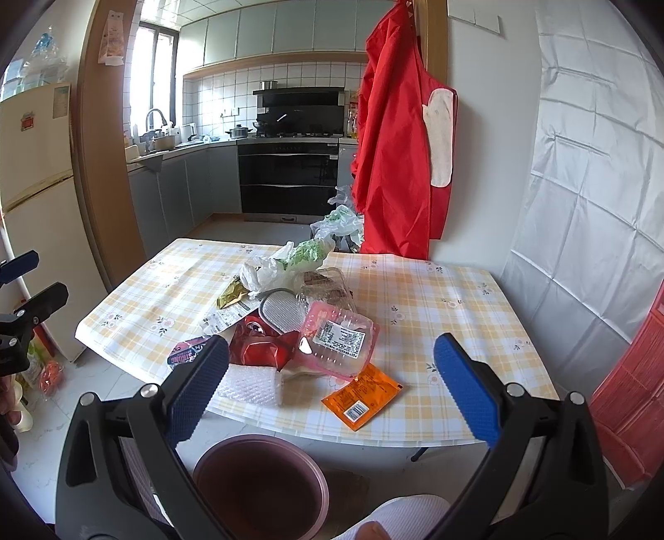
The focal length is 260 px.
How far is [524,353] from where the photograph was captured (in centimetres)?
45.8

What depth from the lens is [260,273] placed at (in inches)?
18.25

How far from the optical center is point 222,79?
2.10m

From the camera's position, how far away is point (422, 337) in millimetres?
528

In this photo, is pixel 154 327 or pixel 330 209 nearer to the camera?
pixel 154 327

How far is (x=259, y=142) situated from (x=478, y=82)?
74.45 inches

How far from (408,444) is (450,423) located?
0.09 metres

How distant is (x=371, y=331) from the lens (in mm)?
440

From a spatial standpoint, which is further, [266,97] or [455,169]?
[266,97]

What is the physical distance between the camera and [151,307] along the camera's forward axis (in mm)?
552

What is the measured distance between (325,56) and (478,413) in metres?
2.68

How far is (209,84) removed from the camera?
212.7cm

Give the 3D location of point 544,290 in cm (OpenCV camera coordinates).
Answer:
(69.8, 8.0, 62.7)

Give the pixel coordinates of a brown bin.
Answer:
(261, 486)

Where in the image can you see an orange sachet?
[360,395]

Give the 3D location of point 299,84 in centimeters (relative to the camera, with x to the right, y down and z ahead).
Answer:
(-34.1, -185.8, 212.6)

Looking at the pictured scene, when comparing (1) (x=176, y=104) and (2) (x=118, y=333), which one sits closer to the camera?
(2) (x=118, y=333)

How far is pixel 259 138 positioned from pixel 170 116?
1335mm

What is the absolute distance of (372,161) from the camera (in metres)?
0.69
